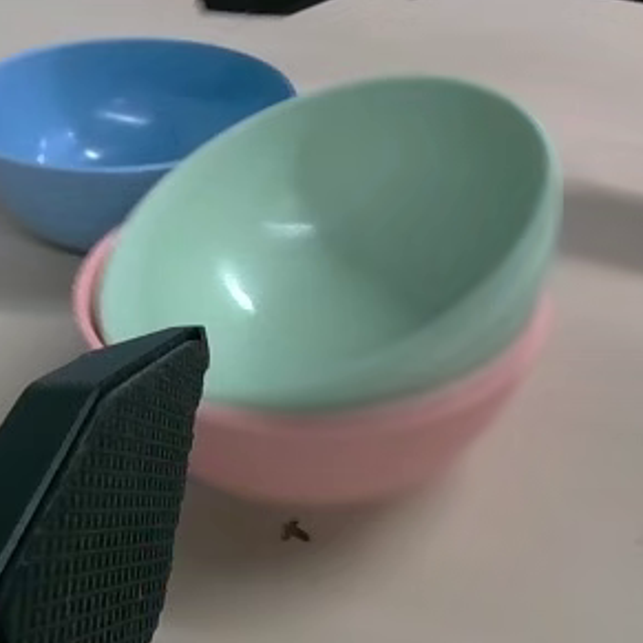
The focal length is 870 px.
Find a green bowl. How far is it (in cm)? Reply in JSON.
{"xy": [356, 241], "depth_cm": 29.1}
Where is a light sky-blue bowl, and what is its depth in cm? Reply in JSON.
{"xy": [65, 131], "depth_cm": 39.3}
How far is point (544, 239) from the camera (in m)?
0.223
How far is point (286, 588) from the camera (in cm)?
23.7
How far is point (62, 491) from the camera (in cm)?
6.5
